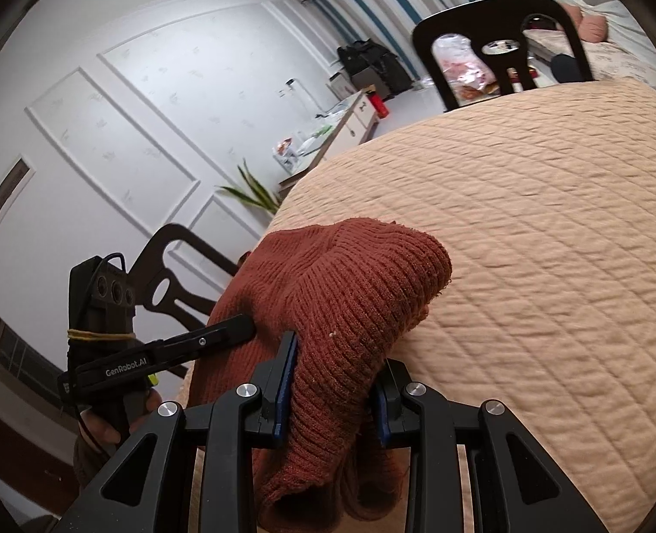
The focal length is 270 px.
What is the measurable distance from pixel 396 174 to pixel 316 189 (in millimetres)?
171

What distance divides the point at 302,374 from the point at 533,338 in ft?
0.443

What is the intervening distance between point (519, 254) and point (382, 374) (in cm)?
14.5

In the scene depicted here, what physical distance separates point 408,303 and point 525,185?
19.6 cm

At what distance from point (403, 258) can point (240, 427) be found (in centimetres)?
7.6

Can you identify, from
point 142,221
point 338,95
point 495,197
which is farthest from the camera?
point 338,95

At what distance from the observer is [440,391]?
138 millimetres

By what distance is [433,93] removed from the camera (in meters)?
2.334

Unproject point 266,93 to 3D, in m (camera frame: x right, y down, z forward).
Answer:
(-0.524, -1.483, 1.863)

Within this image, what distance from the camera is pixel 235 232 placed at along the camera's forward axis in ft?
5.181

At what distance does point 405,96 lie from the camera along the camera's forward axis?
2760 millimetres

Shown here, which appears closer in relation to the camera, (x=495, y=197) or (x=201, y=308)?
(x=495, y=197)

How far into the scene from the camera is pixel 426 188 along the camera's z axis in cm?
26.6

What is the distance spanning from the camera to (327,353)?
0.083 meters

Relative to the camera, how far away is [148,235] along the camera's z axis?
1.171m

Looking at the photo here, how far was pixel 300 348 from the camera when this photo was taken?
9.5 centimetres

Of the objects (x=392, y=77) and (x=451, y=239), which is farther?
(x=392, y=77)

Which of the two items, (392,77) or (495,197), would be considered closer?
(495,197)

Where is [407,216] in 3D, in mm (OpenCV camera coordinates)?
(82, -52, 258)

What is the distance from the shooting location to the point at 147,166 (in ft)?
3.844

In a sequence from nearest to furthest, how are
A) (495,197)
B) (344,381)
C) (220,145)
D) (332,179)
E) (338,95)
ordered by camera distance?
(344,381) < (495,197) < (332,179) < (220,145) < (338,95)

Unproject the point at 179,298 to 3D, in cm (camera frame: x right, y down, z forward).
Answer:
(-41.8, 8.9, 65.4)

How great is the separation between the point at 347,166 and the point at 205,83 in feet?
5.941
